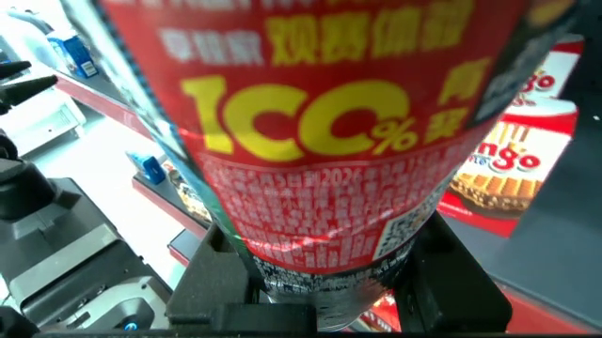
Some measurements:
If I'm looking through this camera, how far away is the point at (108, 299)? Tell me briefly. Measured from the camera, the point at (108, 299) is 415 millimeters away.
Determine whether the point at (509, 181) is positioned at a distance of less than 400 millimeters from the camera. Yes
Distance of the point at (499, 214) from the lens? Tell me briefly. The point at (499, 214) appears at a camera distance of 285 millimeters.
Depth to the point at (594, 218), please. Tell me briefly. Along the camera's viewing axis, the point at (594, 218) is 301 millimeters out.
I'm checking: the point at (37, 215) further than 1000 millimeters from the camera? No
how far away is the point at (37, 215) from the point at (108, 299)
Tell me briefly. The estimated distance from the point at (37, 215) to the point at (108, 299) is 233 millimeters.
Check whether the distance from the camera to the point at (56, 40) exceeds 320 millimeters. Yes
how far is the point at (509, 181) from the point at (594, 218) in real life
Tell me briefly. The distance separating the point at (594, 218) and the point at (509, 181) is roughly 128 millimeters.
